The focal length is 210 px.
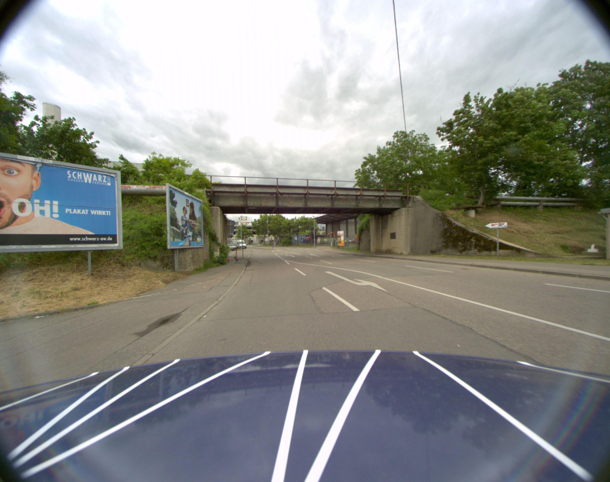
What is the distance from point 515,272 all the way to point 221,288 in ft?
41.5

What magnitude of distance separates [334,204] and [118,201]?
14752 millimetres

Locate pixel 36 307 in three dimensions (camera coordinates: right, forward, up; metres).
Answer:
(-6.87, 5.46, -1.62)

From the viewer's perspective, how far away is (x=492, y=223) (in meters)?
17.2

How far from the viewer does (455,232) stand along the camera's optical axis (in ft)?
52.8

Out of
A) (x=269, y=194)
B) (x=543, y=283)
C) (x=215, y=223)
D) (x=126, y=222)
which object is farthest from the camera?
(x=269, y=194)

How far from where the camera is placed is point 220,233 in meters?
15.8

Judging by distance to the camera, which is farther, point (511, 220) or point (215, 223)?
point (511, 220)

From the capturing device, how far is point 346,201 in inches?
764

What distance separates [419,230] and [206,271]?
1751cm

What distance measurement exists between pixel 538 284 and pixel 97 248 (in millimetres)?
15442

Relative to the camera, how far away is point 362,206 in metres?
19.8

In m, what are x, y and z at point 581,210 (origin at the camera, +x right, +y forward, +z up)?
(27.85, 21.66, 3.29)

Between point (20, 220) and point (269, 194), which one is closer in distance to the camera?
point (20, 220)

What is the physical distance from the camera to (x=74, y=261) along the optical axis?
7.64m

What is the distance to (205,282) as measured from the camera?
31.3 feet

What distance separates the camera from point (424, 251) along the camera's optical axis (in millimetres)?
18427

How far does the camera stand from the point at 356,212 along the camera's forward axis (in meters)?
24.0

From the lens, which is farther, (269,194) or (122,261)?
(269,194)

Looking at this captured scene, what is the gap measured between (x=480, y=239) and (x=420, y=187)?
1790 centimetres

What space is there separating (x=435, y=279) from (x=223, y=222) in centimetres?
1572

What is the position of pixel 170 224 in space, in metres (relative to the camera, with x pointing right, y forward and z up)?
(-5.99, 9.46, 0.84)

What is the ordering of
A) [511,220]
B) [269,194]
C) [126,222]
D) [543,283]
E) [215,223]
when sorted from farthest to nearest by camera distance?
[511,220] > [269,194] > [215,223] > [126,222] > [543,283]
